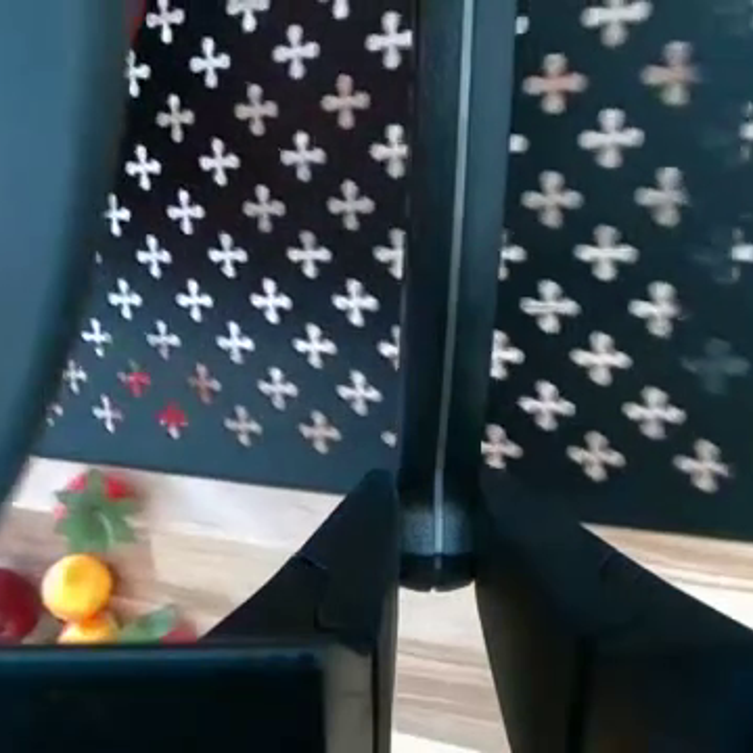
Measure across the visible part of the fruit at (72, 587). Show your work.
Actual size ≈ 3.2 cm
Edge pixels: (42, 587), (111, 587)
Size in the image = 111 - 42 = 69 px
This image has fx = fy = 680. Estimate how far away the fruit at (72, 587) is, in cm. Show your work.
Distance from the camera = focal length · actual size / size in the image = 680 · 3.2 / 69 = 31.5 cm
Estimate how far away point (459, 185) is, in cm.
9.1
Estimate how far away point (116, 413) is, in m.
0.140
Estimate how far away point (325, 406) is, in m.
0.123
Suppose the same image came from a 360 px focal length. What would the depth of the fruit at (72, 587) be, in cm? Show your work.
Distance from the camera = focal length · actual size / size in the image = 360 · 3.2 / 69 = 16.7 cm
